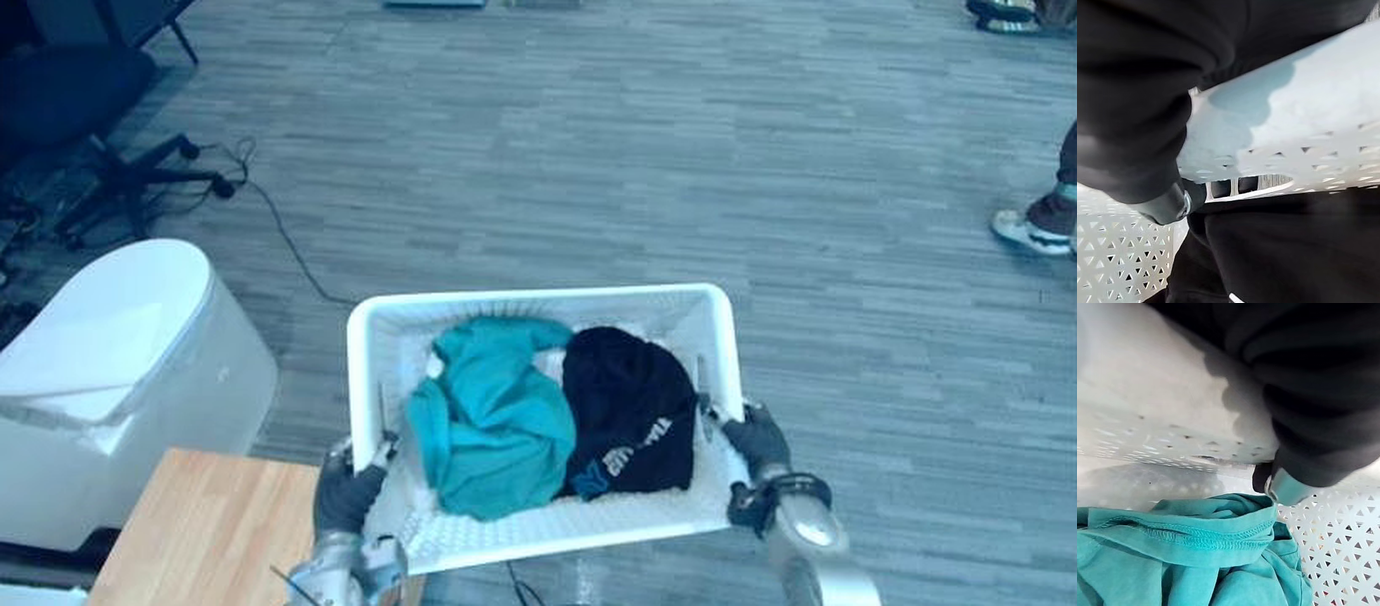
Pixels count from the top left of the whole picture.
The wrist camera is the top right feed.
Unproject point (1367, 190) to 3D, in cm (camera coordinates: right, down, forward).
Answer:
(9.2, 2.6, 13.1)

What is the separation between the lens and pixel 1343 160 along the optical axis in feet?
0.267

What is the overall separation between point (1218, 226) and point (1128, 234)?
13.8cm

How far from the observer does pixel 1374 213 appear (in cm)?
12.6

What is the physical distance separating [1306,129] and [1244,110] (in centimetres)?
1.9

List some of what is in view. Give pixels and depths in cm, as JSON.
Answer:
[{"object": "black garment", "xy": [1325, 253], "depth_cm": 12.5}]

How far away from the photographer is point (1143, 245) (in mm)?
246

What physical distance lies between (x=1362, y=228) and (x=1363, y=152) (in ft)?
0.258

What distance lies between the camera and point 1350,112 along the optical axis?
53mm

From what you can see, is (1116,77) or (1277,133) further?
(1277,133)

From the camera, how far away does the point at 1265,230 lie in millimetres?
142

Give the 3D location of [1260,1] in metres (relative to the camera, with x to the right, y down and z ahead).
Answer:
(0.007, -0.030, 0.044)

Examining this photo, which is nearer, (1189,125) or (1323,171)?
(1189,125)

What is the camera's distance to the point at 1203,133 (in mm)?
74

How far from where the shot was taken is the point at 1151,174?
0.063 meters

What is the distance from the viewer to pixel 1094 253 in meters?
0.210

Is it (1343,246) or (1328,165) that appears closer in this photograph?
(1328,165)

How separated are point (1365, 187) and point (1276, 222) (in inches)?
2.47
